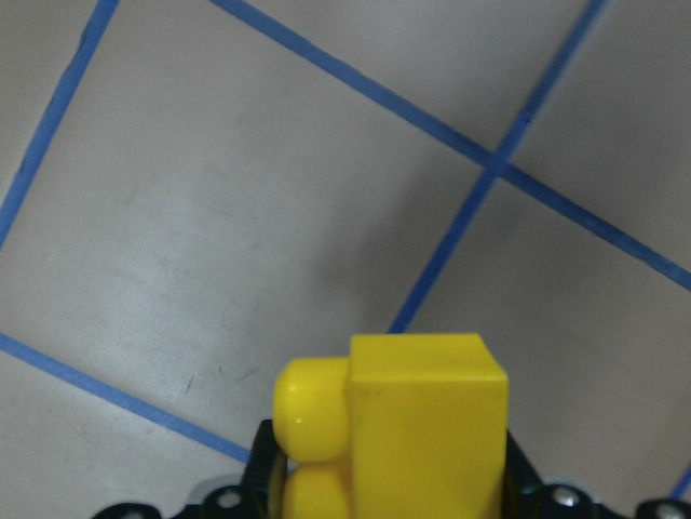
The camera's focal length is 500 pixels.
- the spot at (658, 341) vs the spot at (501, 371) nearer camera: the spot at (501, 371)
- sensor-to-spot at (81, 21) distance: 279 millimetres
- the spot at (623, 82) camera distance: 304 millimetres
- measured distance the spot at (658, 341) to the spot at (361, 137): 238 millimetres
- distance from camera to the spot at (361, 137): 299 millimetres
